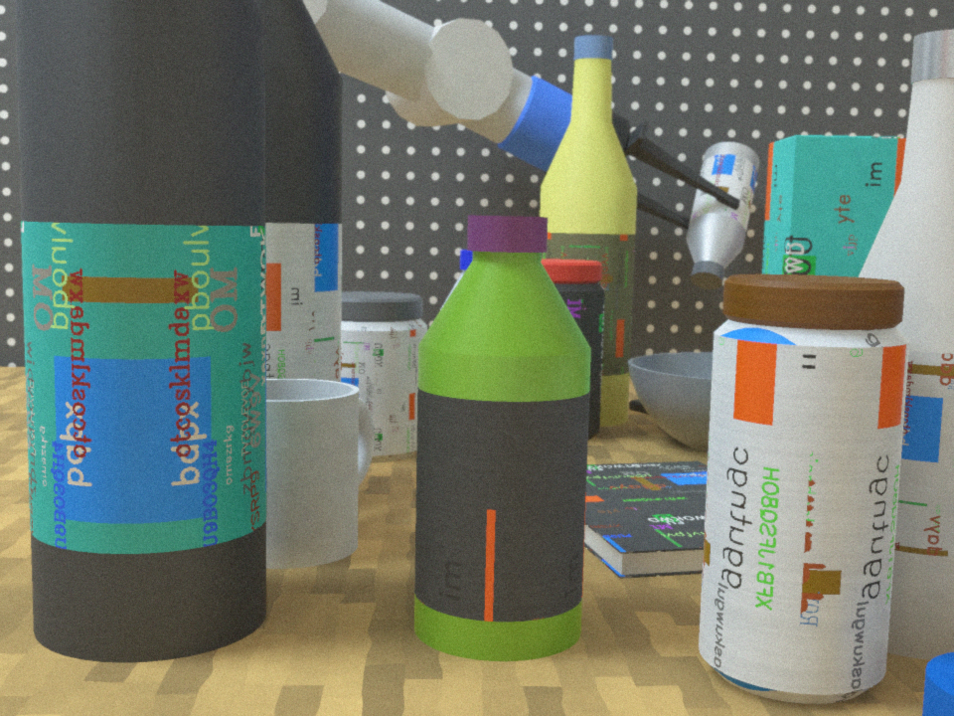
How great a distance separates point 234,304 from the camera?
397 mm

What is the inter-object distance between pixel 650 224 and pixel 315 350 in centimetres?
63.5

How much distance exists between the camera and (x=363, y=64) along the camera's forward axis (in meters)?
0.901

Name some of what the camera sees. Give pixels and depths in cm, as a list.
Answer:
- bottle [716,219]: 103.8 cm

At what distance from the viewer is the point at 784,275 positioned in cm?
39.4

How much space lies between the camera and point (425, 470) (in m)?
0.408

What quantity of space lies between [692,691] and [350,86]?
852mm

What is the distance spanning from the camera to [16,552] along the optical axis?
0.515m

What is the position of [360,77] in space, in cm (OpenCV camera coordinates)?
(-9.8, -23.5, 92.3)

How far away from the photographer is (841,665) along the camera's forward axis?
36.3 centimetres

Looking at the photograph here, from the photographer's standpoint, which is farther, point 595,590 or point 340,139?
point 340,139

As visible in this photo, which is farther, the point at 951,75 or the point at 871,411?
the point at 951,75

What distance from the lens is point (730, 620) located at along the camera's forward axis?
0.375 m

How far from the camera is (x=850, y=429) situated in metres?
0.353

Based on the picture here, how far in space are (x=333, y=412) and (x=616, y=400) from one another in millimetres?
405

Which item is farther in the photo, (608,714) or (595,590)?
(595,590)

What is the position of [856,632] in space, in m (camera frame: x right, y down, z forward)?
(0.125, 0.091, 0.364)

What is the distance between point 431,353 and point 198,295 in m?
0.085
